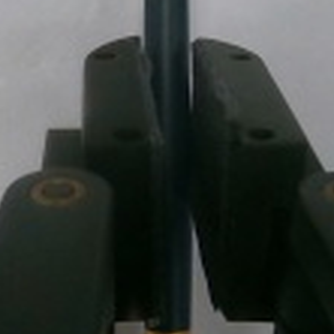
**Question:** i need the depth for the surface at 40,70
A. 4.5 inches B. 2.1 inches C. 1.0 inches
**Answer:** A.

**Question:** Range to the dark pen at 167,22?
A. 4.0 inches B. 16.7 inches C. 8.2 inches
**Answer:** A.

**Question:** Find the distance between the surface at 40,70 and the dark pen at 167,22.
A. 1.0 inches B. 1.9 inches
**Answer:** A.

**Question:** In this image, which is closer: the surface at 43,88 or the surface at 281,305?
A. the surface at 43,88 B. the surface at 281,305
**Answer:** B.

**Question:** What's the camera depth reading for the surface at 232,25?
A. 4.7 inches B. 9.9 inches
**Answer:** A.

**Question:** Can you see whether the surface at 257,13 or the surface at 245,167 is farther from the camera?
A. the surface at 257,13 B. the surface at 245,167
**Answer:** A.

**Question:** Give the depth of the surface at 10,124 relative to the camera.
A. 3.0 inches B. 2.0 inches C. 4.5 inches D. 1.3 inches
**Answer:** C.

